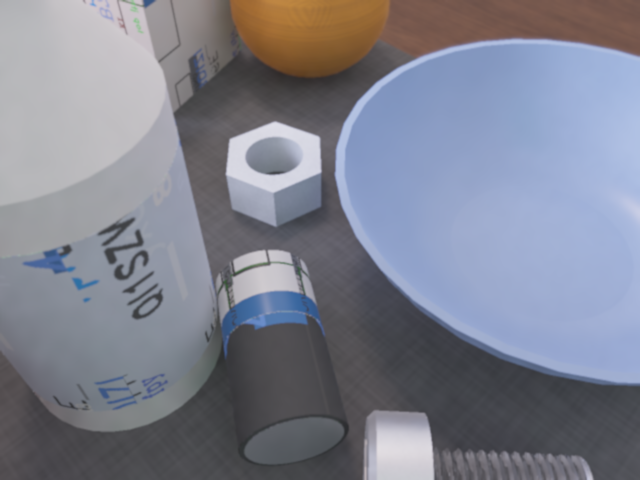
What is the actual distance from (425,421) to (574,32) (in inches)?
75.82

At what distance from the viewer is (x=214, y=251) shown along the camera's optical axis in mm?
247

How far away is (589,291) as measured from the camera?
22.7 cm

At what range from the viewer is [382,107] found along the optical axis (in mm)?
243

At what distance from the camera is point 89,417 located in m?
0.189

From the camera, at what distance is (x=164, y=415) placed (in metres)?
0.200

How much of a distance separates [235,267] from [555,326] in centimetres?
11.6

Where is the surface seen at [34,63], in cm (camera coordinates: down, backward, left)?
(-3.4, -11.7, 5.5)

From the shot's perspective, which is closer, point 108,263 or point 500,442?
point 108,263

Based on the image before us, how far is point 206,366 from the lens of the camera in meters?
0.205

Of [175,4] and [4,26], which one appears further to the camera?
[175,4]

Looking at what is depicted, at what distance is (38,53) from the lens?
0.384ft

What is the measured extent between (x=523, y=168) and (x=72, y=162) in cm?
20.5

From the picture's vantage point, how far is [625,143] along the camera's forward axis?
0.259m

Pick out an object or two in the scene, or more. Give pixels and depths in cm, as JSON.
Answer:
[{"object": "nut", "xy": [274, 156], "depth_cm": 27.1}, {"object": "bowl", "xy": [508, 199], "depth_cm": 25.9}]

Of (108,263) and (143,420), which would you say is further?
(143,420)

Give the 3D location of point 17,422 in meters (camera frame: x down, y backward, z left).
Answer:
(0.060, -0.199, 0.100)

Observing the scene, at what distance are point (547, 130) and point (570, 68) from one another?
2.8 centimetres
